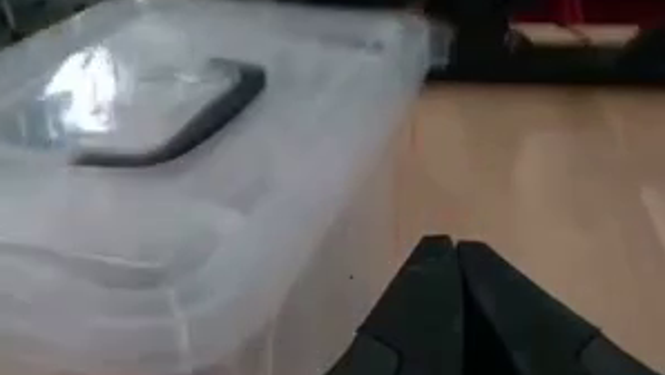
1. distance camera the spot at pixel (226,242)
(A) 93.2 centimeters (B) 46.3 centimeters (C) 23.0 centimeters
(C) 23.0 centimeters
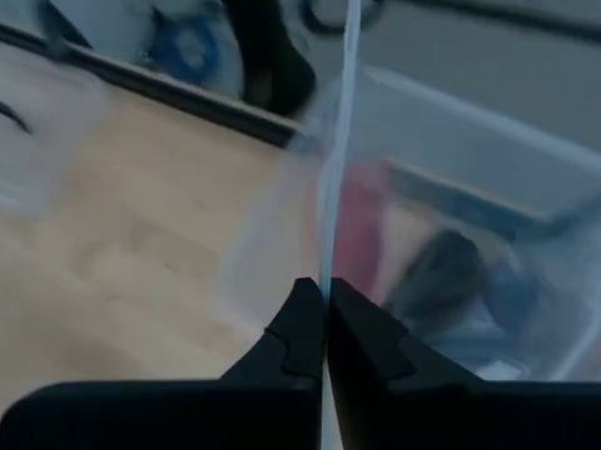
2. distance camera the spot at pixel (259,364)
(A) 3.6 centimeters (B) 6.1 centimeters
(B) 6.1 centimeters
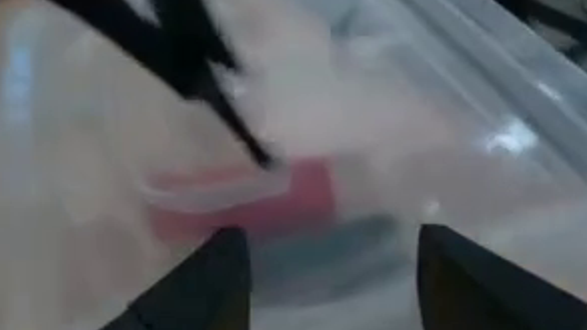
3. distance camera the spot at pixel (175,295)
(A) 7.8 centimeters (B) 1.8 centimeters (C) 3.7 centimeters
(A) 7.8 centimeters
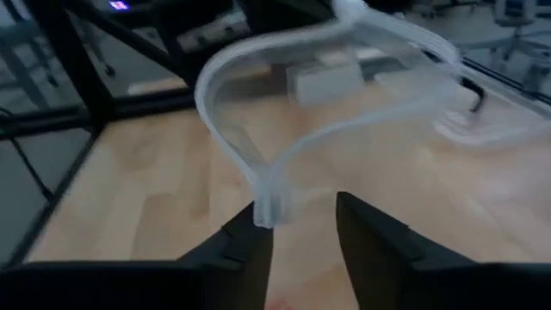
4. distance camera the spot at pixel (79,153)
(A) 104.6 centimeters (B) 46.7 centimeters (C) 69.9 centimeters
(B) 46.7 centimeters
